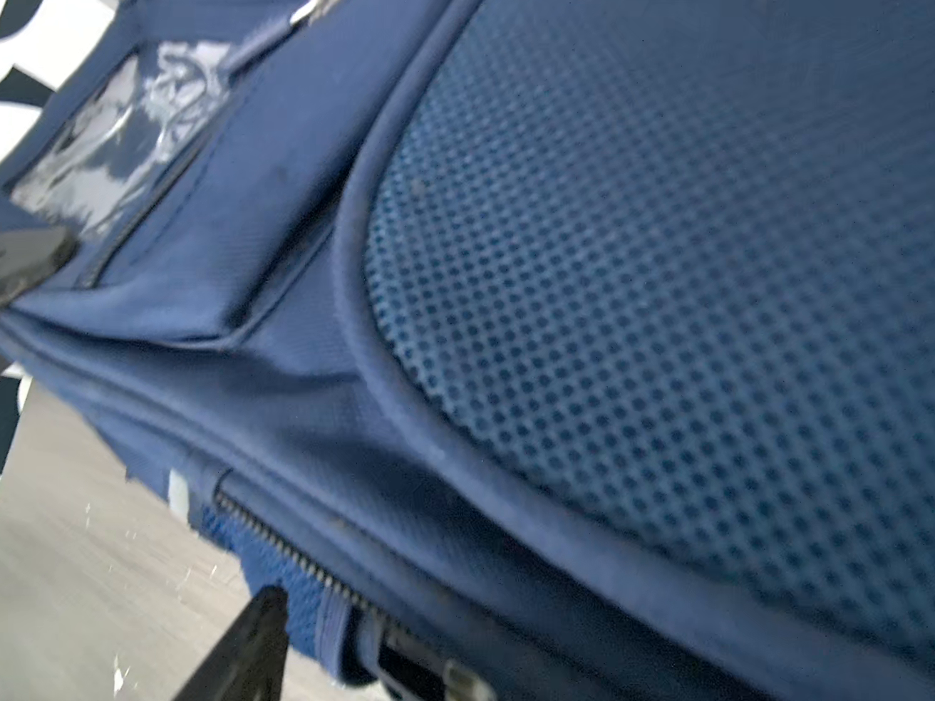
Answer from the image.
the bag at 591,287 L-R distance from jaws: Right 2.4 cm
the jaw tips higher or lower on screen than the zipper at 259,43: Lower
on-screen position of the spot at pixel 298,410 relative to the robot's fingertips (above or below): Above
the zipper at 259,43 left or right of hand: Left
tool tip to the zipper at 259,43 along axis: 13.7 cm
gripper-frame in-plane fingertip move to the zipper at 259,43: Left 5.6 cm / up 9.7 cm
